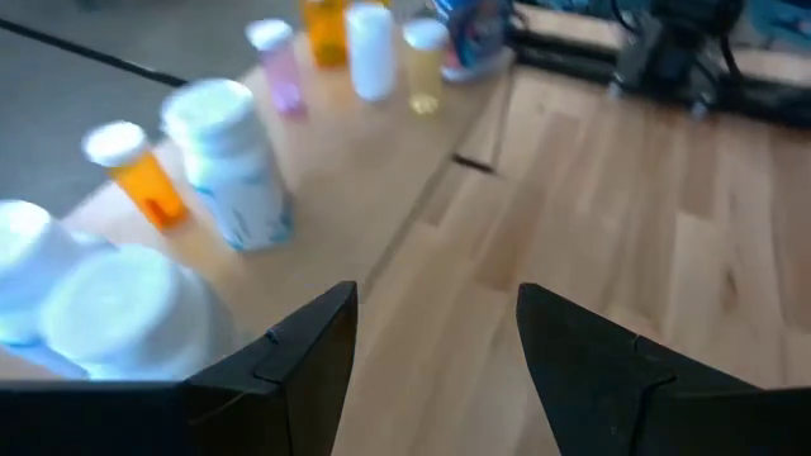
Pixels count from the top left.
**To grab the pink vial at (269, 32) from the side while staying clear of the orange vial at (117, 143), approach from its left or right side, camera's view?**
right

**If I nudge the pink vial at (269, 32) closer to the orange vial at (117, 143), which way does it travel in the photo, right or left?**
left

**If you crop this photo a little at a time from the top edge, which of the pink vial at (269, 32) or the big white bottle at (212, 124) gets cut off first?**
the pink vial

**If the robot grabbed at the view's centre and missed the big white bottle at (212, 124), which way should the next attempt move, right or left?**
left

